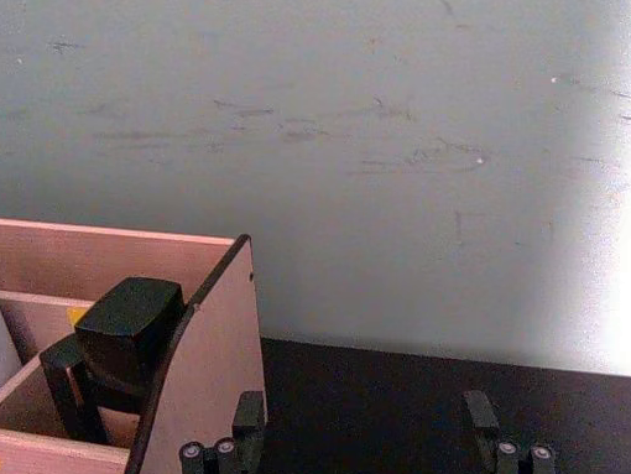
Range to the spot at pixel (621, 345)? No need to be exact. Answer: About 0.35 m
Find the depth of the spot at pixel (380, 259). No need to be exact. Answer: About 0.36 m
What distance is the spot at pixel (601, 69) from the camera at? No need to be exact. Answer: About 0.28 m
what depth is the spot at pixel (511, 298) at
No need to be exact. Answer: About 0.35 m
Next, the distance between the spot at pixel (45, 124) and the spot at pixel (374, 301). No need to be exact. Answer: About 0.28 m
